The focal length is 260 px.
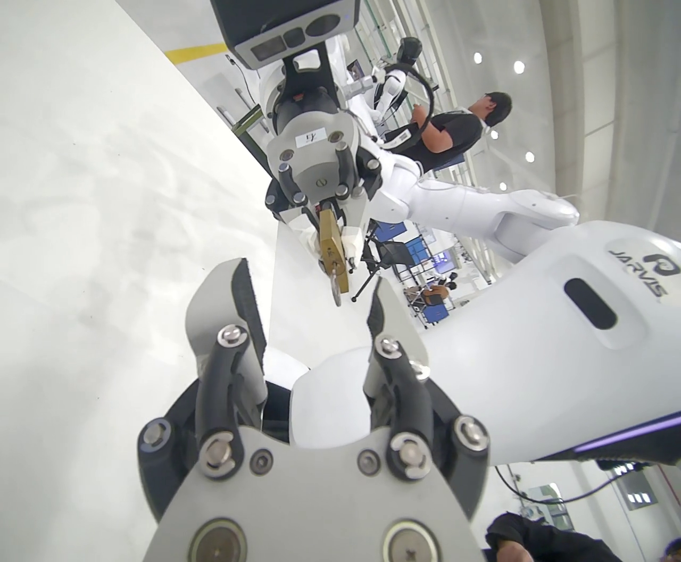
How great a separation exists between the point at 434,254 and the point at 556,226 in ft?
17.031

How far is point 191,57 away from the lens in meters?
2.023

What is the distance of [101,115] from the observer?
0.988ft

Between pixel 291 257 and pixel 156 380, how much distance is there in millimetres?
1809

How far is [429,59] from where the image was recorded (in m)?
4.258

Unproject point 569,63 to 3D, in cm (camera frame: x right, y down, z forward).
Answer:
(334.3, -298.1, 299.4)

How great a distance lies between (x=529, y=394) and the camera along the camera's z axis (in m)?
0.277

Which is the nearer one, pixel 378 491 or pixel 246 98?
pixel 378 491

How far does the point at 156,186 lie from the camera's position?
33.8 centimetres

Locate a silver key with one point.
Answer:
[335, 290]

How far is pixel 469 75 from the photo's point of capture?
413.1 cm

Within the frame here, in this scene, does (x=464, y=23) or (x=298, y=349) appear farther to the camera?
(x=464, y=23)

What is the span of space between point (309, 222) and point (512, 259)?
18.98 inches

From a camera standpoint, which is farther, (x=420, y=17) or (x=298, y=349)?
(x=420, y=17)

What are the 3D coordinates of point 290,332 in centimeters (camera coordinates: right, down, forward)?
(-20.0, 30.6, 160.5)

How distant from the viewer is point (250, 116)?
1.594 metres

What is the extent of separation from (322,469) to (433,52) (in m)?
6.085

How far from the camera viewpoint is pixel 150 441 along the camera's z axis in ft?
0.220
